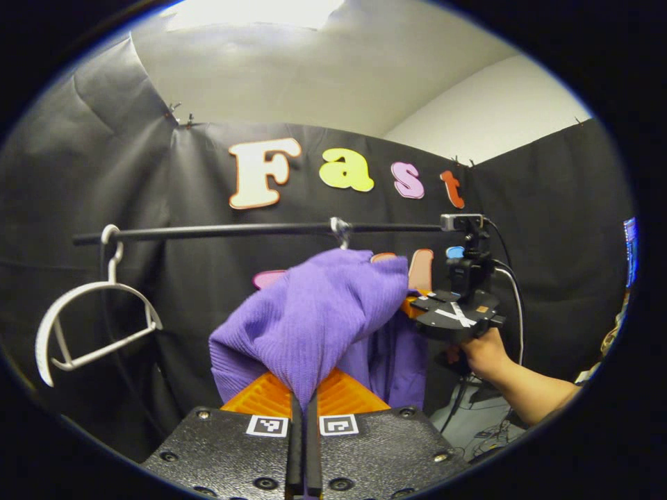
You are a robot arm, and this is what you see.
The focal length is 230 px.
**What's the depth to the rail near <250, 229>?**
Approximately 289 mm.

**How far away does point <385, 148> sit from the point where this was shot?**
Approximately 981 mm.

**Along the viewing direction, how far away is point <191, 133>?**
Approximately 660 mm.

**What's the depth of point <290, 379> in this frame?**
Approximately 96 mm.

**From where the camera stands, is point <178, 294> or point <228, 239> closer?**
Point <178, 294>.

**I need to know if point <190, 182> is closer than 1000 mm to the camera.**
Yes.

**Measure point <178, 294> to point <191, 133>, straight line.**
Approximately 733 mm.

